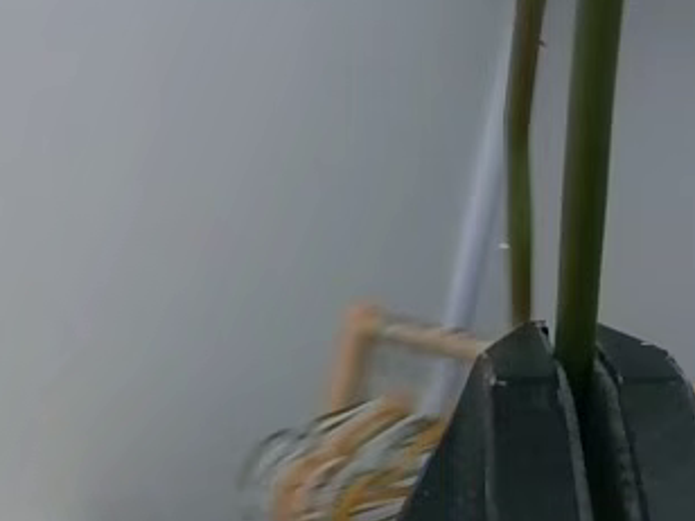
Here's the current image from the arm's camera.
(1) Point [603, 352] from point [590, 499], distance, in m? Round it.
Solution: Roughly 0.02 m in a straight line.
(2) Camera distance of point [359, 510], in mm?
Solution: 750 mm from the camera.
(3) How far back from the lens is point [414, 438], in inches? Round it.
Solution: I'd say 33 in.
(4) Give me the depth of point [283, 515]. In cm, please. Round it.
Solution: About 74 cm.
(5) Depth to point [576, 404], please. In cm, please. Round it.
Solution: 8 cm, roughly.
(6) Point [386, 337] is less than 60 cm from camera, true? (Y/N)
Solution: N
